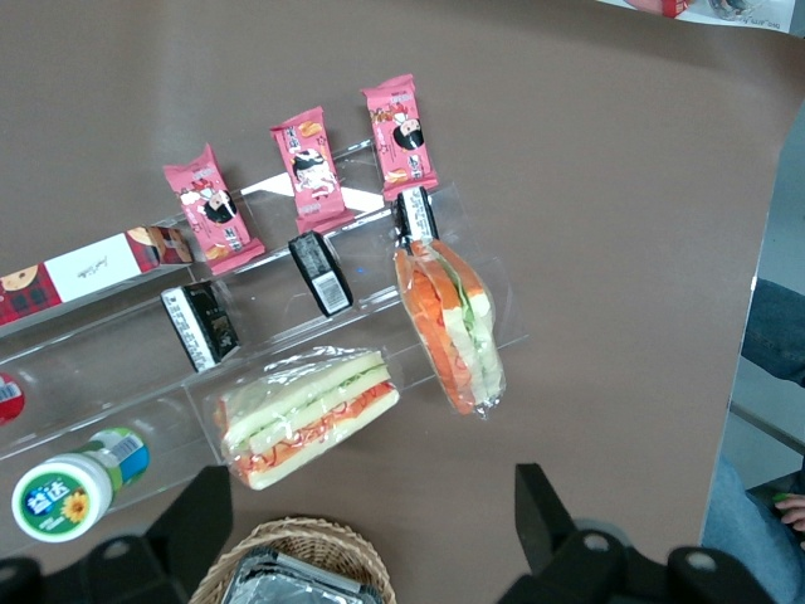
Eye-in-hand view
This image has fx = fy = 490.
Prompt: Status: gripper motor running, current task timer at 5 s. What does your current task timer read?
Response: 5 s

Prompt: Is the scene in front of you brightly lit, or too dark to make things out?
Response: Brightly lit

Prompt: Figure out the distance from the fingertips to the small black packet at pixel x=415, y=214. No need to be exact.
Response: 29 centimetres

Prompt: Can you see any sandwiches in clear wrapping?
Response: Yes, there are wrapped sandwiches in view.

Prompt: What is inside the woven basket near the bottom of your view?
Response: Dark, shiny packaging

